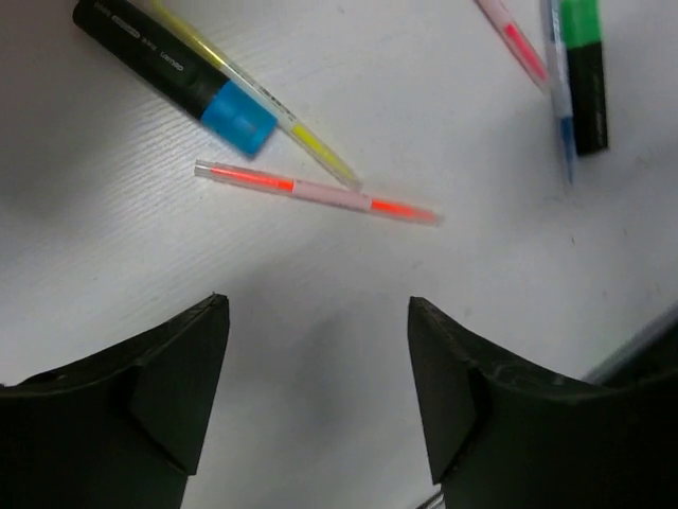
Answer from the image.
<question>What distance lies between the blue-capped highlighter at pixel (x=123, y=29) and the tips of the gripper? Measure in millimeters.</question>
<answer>approx. 166 millimetres</answer>
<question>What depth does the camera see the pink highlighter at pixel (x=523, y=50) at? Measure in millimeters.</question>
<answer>approx. 271 millimetres</answer>
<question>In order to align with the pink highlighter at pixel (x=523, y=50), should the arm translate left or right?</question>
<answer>right</answer>
